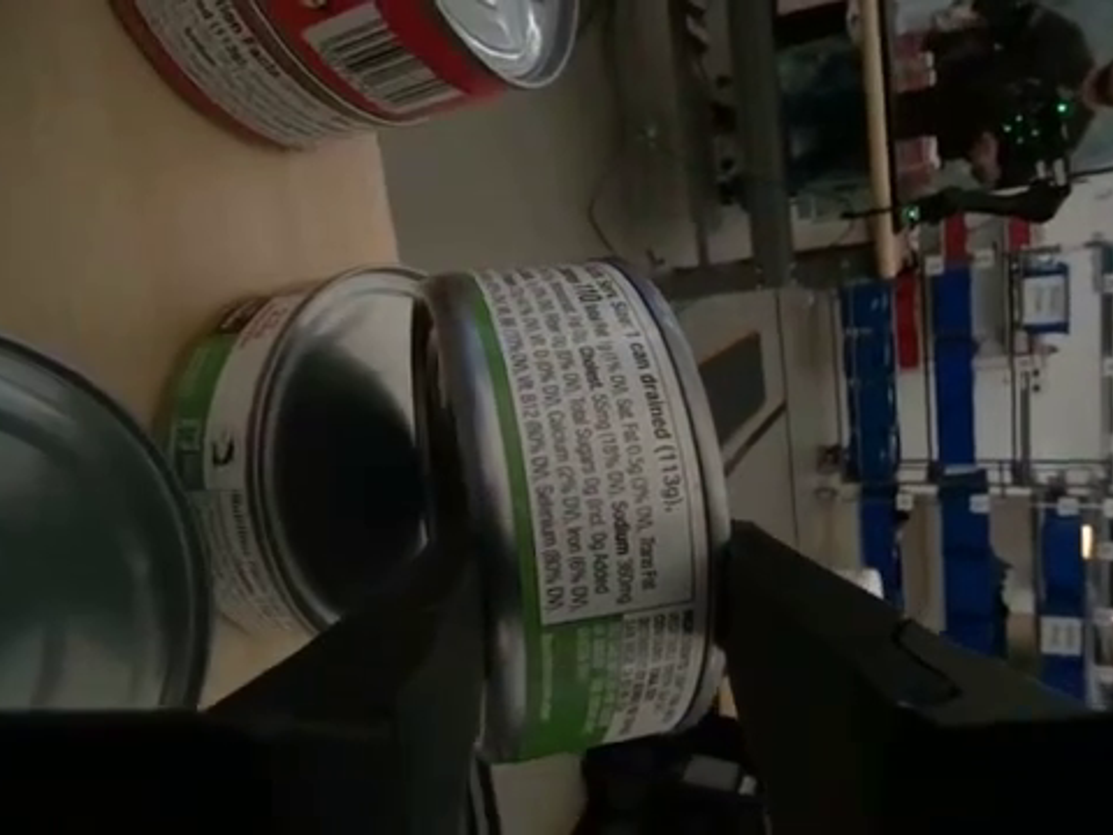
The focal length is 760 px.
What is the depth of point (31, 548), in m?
0.097
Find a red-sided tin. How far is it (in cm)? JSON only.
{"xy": [309, 70], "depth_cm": 14.2}
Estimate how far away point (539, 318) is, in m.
0.107
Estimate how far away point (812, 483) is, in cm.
444.6
